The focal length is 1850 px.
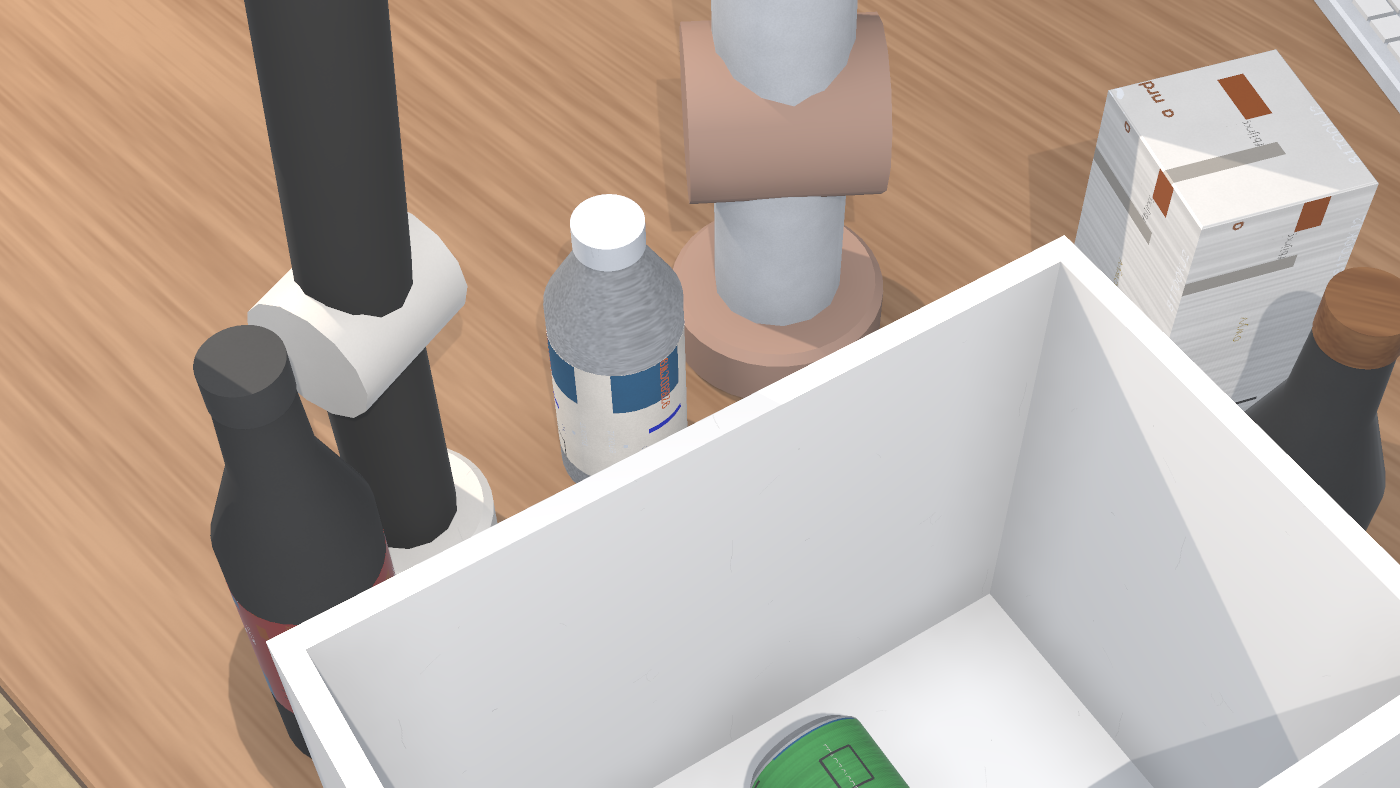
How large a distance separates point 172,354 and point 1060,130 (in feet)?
1.545

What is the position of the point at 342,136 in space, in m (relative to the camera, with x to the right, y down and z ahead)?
(-0.113, -0.082, 0.585)

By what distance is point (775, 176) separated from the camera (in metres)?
0.765

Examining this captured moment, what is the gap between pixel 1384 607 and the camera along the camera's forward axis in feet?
1.830

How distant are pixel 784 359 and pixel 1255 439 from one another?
29.6 centimetres

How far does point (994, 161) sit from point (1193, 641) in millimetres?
368

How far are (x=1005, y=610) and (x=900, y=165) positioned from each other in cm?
27.4

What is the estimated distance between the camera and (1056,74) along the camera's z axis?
100.8 cm

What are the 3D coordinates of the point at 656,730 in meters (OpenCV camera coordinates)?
(-0.017, 0.130, 0.715)

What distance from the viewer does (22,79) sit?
3.332ft

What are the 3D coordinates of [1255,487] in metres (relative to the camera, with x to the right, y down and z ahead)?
(0.177, 0.030, 0.590)

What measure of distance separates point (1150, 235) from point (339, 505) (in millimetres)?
318

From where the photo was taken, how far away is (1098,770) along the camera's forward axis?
2.470ft

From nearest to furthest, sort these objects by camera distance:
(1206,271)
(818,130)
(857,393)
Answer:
(857,393) → (1206,271) → (818,130)

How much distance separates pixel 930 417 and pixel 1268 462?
12.5 cm

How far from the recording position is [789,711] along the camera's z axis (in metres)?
0.771

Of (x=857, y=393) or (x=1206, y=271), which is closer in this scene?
(x=857, y=393)

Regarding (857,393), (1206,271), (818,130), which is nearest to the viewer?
(857,393)

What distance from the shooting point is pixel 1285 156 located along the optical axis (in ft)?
2.233

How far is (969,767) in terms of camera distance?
0.754m

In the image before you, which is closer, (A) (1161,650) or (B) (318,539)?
(B) (318,539)

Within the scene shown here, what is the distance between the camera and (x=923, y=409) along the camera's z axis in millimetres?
652

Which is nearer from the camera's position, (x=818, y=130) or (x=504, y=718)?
(x=504, y=718)
